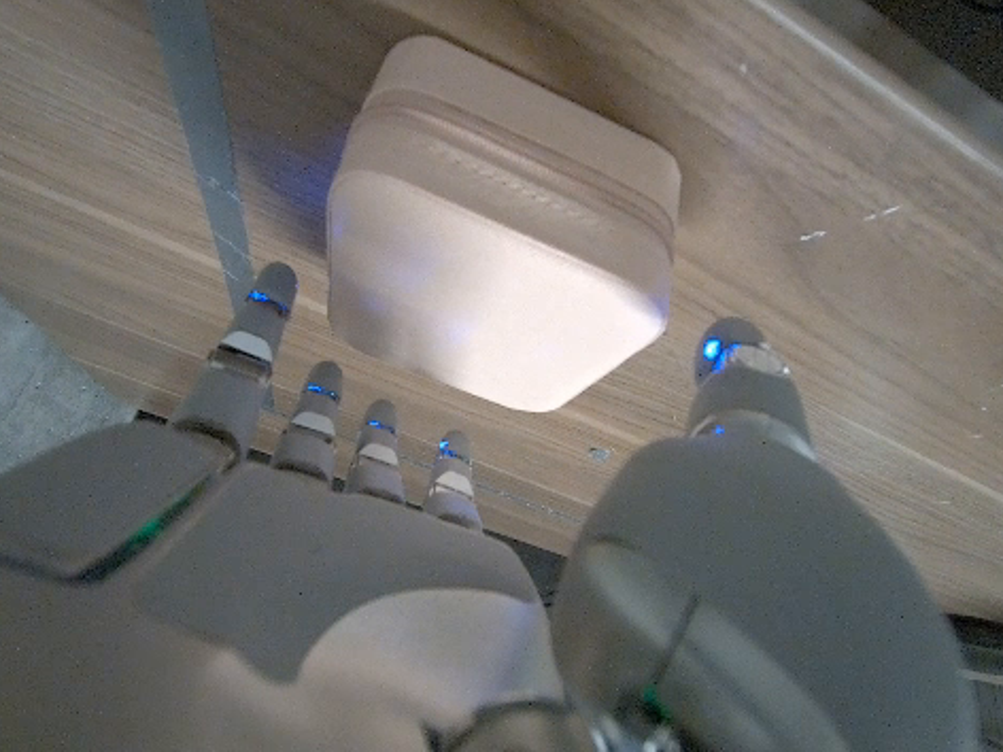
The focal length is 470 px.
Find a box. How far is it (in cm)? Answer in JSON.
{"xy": [506, 247], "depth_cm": 11.6}
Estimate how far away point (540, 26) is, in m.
0.115
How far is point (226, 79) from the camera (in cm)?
15.2
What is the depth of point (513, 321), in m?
0.139
